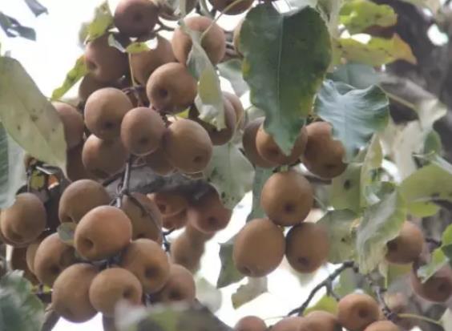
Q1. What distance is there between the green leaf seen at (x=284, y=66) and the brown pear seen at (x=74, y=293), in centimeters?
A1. I get 17.1 cm.

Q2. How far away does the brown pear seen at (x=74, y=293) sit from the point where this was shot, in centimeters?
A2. Close to 82.6 cm.

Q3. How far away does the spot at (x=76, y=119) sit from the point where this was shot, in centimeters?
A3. Around 91.6 cm.

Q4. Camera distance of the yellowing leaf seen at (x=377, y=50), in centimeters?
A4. The yellowing leaf seen at (x=377, y=50) sits about 105.9 cm away.

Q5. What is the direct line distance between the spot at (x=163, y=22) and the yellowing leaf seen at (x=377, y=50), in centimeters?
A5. It's about 18.8 cm.

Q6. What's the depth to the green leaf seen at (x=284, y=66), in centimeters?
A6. Maybe 83.8 cm.

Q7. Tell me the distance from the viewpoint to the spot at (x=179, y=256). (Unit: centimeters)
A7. 107.9 cm from the camera.

